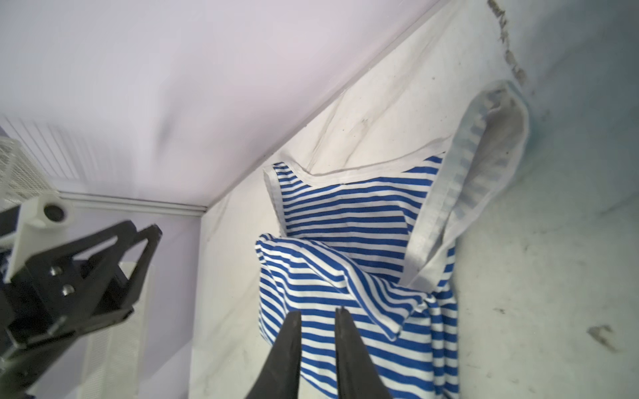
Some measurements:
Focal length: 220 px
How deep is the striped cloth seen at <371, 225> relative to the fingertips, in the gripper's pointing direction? The striped cloth seen at <371, 225> is 11.5 centimetres ahead.
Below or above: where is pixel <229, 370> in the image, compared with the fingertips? In the image, pixel <229, 370> is below the fingertips.
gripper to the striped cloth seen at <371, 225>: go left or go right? Right, I think.
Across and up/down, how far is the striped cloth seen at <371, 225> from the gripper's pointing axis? The in-plane displacement from the gripper axis to the striped cloth seen at <371, 225> amounts to 5.1 centimetres right and 3.0 centimetres down.
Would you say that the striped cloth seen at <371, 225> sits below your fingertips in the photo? No.
